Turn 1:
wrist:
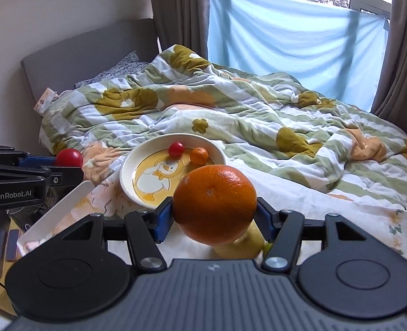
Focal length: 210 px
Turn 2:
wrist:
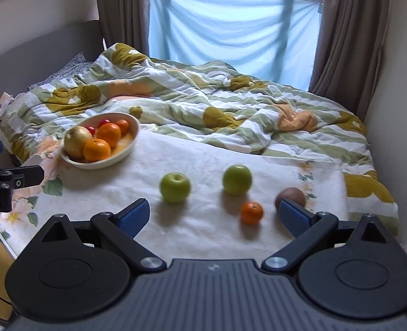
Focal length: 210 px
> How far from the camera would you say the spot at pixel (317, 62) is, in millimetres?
The camera is 1101 mm from the spot at pixel (317, 62).
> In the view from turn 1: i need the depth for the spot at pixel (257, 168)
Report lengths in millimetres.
That's 650 mm.
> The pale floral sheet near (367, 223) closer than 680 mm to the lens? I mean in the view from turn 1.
yes
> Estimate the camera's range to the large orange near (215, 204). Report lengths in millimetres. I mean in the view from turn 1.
Depth: 112 mm.
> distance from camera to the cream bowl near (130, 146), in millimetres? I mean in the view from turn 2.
It's about 398 mm away.
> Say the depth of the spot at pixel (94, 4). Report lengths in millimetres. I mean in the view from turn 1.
Estimated at 946 mm.
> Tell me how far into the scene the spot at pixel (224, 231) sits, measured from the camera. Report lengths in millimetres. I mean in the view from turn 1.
Roughly 114 mm.
